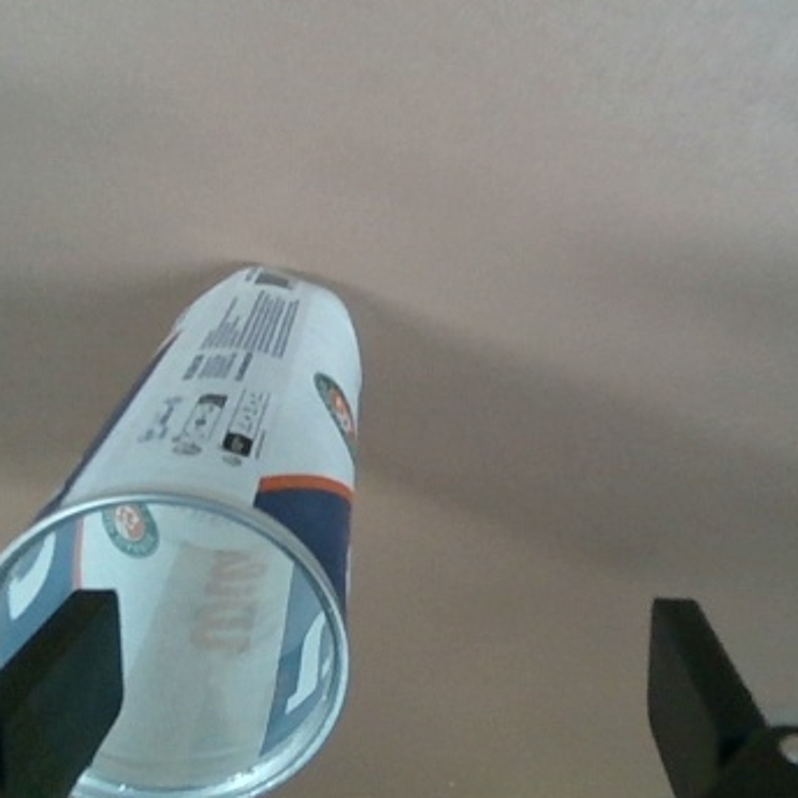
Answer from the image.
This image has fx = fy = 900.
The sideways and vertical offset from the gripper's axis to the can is 41 mm left and 16 mm up.
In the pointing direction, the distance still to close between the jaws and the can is 33 mm.
